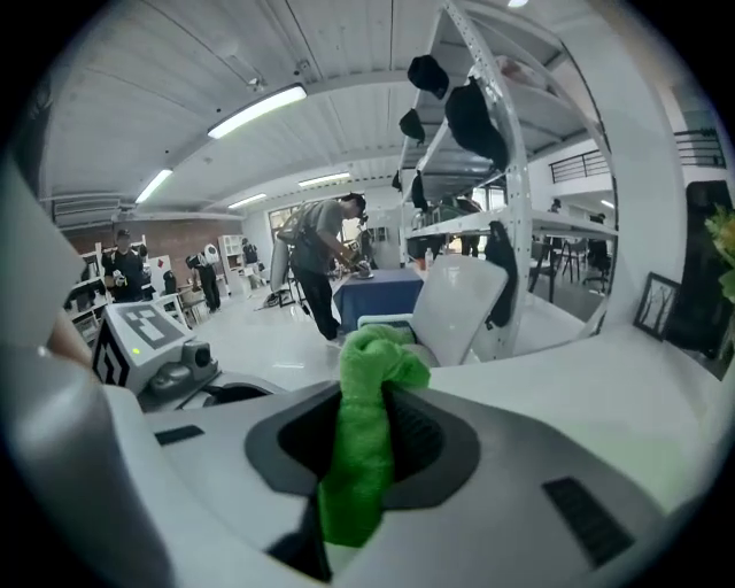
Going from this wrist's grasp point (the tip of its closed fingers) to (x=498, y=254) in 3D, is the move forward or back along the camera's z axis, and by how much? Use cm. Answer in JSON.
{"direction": "forward", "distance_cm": 24.2}

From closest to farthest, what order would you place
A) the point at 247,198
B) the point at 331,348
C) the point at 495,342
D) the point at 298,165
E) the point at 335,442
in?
the point at 335,442 → the point at 495,342 → the point at 331,348 → the point at 298,165 → the point at 247,198

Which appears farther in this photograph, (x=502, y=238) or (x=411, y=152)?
(x=411, y=152)

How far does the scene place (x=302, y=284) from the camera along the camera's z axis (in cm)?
135.3

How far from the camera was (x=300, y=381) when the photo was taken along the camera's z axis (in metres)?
1.265

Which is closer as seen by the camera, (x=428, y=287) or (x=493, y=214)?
(x=493, y=214)

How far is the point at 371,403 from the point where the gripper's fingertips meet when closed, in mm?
23

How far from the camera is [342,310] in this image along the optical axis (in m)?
1.332

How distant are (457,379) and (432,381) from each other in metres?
0.039

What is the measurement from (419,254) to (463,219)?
4.540 ft

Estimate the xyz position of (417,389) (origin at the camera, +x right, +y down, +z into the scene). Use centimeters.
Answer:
(2.6, 5.3, 8.8)

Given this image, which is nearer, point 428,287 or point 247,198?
point 428,287

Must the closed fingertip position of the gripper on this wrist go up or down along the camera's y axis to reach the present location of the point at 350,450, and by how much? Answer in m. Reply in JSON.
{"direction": "down", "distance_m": 0.031}

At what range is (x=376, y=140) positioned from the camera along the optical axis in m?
2.437

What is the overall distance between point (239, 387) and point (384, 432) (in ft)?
0.460

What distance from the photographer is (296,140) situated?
2108 millimetres

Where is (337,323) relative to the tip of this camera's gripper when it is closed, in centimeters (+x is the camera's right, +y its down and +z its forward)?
(-30.2, 20.4, 146.7)

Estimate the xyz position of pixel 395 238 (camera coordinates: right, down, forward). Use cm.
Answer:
(65.8, -149.4, 434.4)

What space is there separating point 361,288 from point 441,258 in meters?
0.712

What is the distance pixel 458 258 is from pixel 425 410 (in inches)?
23.58

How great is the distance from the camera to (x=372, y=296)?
130.3 cm

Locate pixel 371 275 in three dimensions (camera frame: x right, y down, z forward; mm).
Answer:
(11, -185, 1543)

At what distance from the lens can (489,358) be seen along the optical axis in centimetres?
43.4

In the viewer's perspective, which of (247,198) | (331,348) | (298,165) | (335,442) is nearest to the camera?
(335,442)

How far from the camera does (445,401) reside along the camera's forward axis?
2.82 inches

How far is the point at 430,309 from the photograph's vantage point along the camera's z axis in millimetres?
662

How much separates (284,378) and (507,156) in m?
1.786
